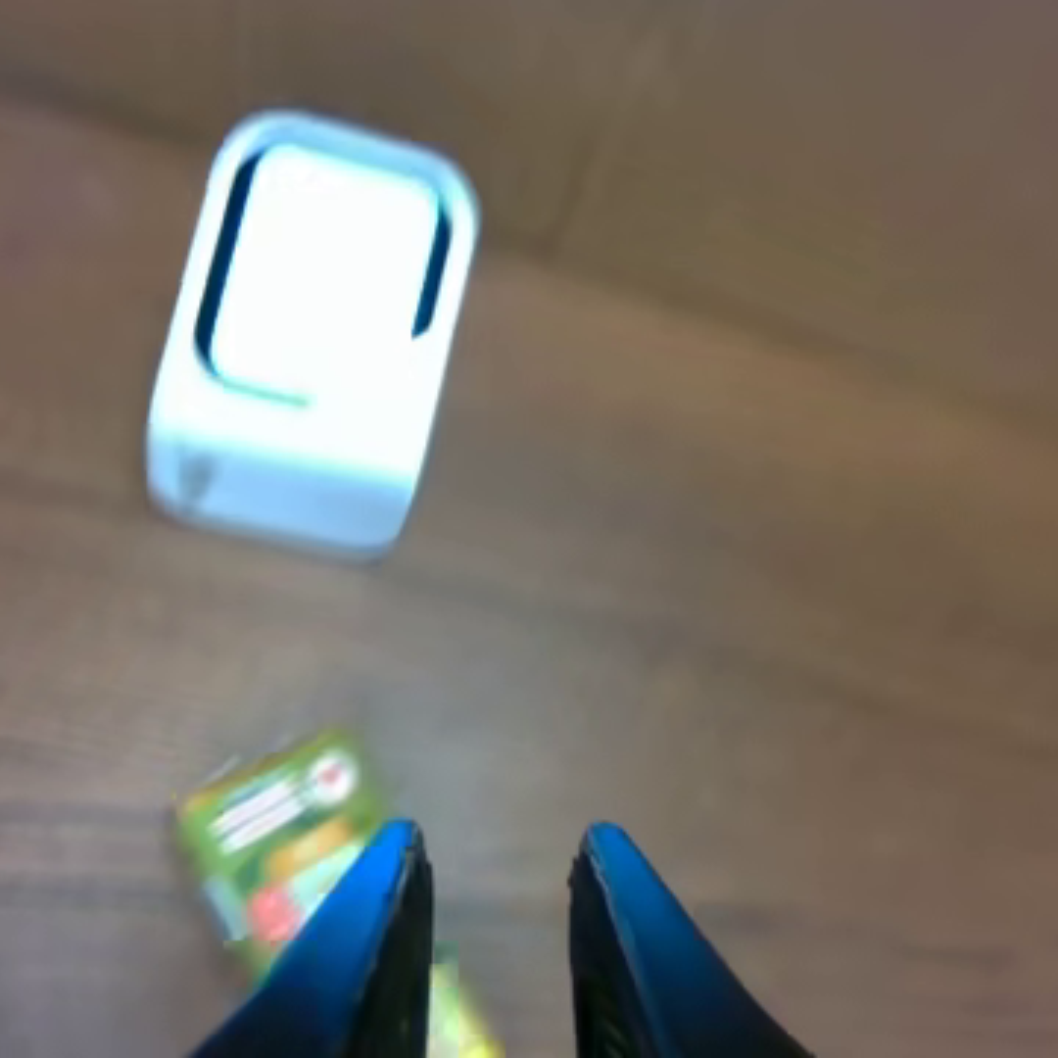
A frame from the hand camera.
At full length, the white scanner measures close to 14.4 cm.
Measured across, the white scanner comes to 8.8 cm.
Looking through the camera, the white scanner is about 31.1 cm away.
